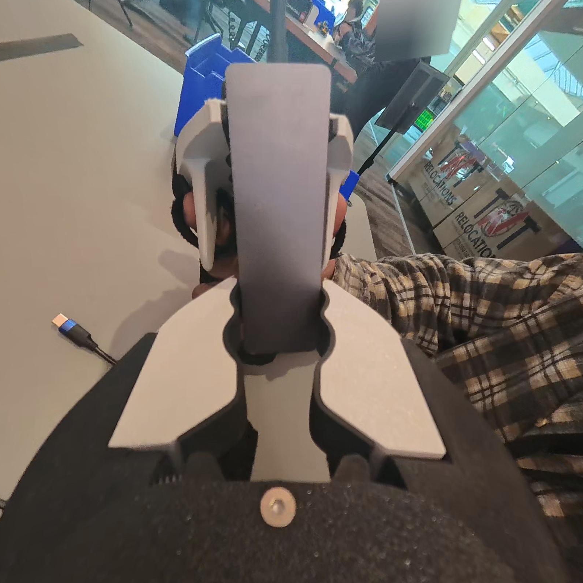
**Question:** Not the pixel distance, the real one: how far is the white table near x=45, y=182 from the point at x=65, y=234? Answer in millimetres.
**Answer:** 65

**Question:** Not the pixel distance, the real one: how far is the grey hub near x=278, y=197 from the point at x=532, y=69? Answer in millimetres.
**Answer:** 4153

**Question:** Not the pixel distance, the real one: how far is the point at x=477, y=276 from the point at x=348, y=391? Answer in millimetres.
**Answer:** 385

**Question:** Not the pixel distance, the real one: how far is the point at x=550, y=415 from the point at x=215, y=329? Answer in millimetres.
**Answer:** 374

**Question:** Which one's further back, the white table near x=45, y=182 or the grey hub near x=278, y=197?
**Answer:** white table

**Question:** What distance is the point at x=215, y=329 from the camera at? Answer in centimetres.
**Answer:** 9.3

